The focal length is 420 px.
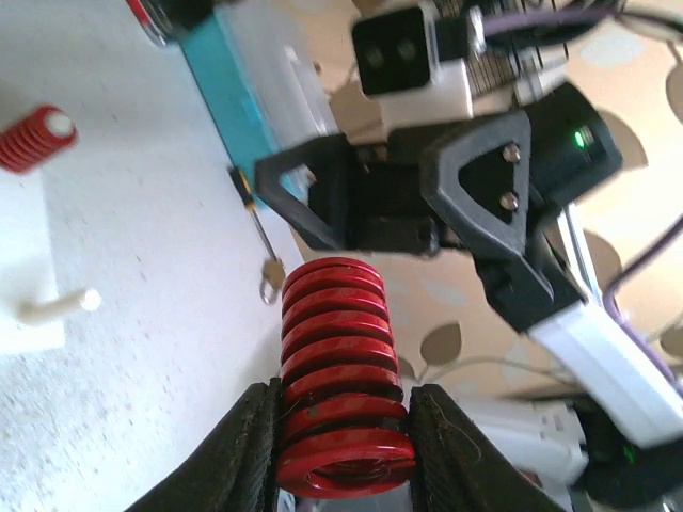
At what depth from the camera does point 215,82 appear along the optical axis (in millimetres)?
557

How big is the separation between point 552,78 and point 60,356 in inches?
25.31

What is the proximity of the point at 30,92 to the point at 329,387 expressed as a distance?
1.291ft

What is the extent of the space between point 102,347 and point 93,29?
32.7 cm

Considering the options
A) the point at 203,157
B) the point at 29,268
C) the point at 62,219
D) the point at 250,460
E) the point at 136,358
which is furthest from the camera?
the point at 203,157

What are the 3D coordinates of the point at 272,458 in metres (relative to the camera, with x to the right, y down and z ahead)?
(-0.015, 0.039, 0.082)

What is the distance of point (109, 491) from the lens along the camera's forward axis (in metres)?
0.30

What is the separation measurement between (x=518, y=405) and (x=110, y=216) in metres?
0.42

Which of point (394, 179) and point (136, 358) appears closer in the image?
point (394, 179)

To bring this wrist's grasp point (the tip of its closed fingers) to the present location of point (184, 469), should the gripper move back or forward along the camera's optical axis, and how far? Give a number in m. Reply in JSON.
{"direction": "back", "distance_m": 0.040}

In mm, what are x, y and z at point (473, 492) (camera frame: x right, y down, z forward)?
(16, 29, 52)

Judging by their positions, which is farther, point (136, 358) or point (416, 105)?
point (136, 358)

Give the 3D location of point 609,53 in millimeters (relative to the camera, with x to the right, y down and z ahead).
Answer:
(345, -274, 542)

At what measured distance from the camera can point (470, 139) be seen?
0.431ft

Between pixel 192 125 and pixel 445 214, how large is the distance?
48.9cm

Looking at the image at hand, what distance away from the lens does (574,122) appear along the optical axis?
0.739ft

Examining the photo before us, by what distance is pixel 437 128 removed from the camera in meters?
0.19

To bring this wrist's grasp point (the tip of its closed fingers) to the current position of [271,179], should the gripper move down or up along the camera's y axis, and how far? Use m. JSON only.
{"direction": "up", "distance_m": 0.067}

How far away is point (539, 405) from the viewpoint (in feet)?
1.30

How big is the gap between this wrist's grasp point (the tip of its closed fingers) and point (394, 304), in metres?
0.66

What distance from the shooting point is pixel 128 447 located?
327mm

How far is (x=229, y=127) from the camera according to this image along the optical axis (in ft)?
1.88

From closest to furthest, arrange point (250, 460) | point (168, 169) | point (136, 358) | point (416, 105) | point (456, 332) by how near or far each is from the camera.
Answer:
point (250, 460)
point (416, 105)
point (136, 358)
point (168, 169)
point (456, 332)

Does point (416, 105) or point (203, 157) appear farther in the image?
point (203, 157)

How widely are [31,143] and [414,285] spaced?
574 millimetres

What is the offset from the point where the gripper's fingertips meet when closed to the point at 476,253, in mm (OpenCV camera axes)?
(47, -37, 61)

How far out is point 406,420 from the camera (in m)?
0.09
